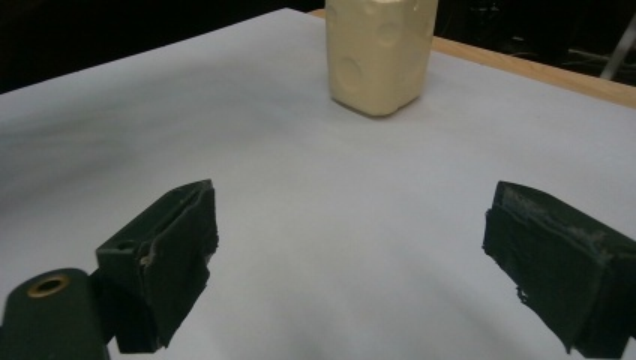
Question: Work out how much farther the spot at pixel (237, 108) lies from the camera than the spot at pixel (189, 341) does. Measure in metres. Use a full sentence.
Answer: Seen from the camera, the spot at pixel (237, 108) lies further off than the spot at pixel (189, 341) by about 0.180 m.

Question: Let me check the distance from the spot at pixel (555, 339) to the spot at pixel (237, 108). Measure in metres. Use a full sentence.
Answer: The distance separating the spot at pixel (555, 339) and the spot at pixel (237, 108) is roughly 0.327 m.

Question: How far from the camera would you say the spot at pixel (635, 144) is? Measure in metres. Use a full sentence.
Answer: The distance from the camera to the spot at pixel (635, 144) is 0.273 m.

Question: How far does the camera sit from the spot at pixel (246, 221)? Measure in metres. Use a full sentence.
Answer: Seen from the camera, the spot at pixel (246, 221) lies at a depth of 0.239 m.

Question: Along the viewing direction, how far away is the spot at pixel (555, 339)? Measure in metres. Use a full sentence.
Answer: The range from the camera to the spot at pixel (555, 339) is 0.168 m.

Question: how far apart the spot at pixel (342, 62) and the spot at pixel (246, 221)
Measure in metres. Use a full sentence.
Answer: The distance of the spot at pixel (342, 62) from the spot at pixel (246, 221) is about 0.174 m.

